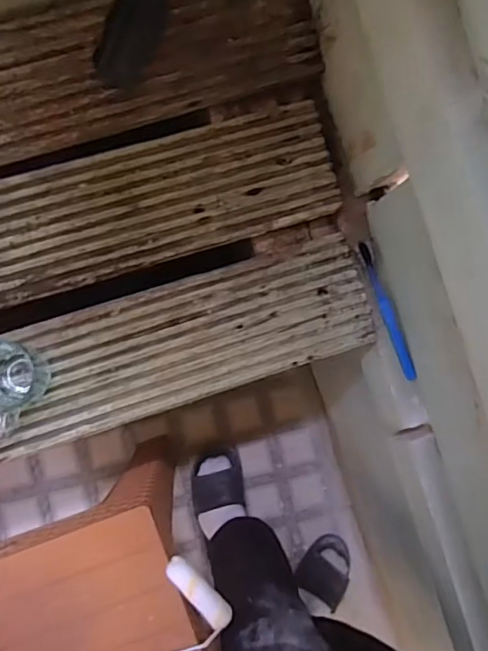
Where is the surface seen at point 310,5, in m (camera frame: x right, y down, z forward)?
(0.077, -0.369, 0.657)

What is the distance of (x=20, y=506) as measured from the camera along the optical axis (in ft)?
3.701

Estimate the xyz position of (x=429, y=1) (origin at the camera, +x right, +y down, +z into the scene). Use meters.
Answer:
(0.137, -0.237, 0.418)

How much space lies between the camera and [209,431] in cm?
116.6

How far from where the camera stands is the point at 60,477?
45.27 inches

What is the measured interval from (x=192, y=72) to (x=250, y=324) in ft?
0.972

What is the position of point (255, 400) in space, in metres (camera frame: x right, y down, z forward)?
(0.024, 0.168, 1.193)

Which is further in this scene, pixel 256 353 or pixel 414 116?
pixel 256 353

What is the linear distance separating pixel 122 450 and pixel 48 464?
0.519 feet

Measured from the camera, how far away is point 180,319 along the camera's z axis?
0.657 m

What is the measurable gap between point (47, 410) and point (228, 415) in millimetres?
592

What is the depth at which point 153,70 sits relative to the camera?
63.2 centimetres

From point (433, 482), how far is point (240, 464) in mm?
564

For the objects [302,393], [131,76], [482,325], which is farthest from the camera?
[302,393]

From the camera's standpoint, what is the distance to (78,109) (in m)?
0.636

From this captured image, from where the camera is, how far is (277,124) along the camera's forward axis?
66.9 centimetres

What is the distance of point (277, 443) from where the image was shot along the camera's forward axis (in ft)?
3.953

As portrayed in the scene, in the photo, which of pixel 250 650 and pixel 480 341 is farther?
pixel 250 650

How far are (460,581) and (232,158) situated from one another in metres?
0.608

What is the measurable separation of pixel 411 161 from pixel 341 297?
0.224 metres

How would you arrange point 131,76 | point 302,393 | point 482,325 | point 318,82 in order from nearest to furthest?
point 482,325, point 131,76, point 318,82, point 302,393

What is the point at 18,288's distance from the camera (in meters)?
0.637
